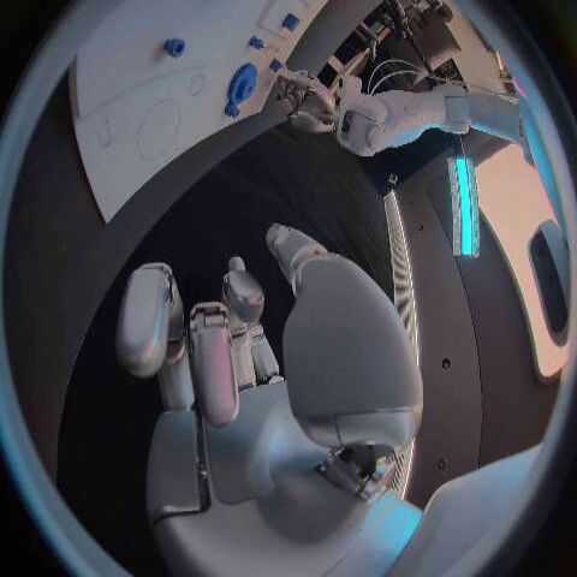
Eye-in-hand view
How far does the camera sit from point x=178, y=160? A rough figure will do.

about 0.20 m

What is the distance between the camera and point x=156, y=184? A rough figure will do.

about 0.18 m

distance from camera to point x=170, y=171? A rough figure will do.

about 0.20 m

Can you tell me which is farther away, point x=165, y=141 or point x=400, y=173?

point x=400, y=173

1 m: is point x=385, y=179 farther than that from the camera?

yes

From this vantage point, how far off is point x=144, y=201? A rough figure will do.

about 0.18 m

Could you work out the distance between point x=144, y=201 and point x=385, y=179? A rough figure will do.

about 2.99 m

